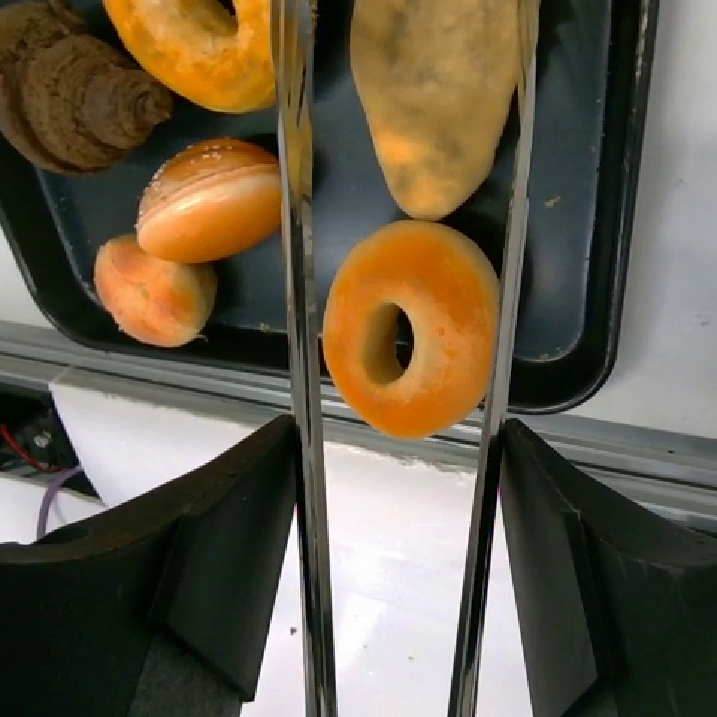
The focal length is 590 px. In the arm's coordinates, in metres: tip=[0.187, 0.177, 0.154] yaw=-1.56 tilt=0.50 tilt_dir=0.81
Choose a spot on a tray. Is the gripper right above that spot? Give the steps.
Tray: at (595, 48)
Spot straight below the gripper: (521, 255)
Offset right in the image ≈ 0.020 m
Offset up in the image ≈ 0.081 m
Image right, in the arm's axes = (cos(yaw), sin(yaw)) = (cos(-1.56), sin(-1.56)) = (0.011, -1.000)
Image up, in the arm's axes = (-sin(yaw), cos(yaw)) = (1.000, 0.011)
Move = offset right × image right + offset up × image up = 0.020 × (0.011, -1.000) + 0.081 × (1.000, 0.011) = (0.081, -0.019) m
Target = tip + move = (0.187, 0.177) + (0.081, -0.019) = (0.268, 0.158) m
Length of the move = √(0.081² + (-0.019)²) = 0.083 m
Lined up (within 0.02 m)? 0.083 ≥ 0.02, so no
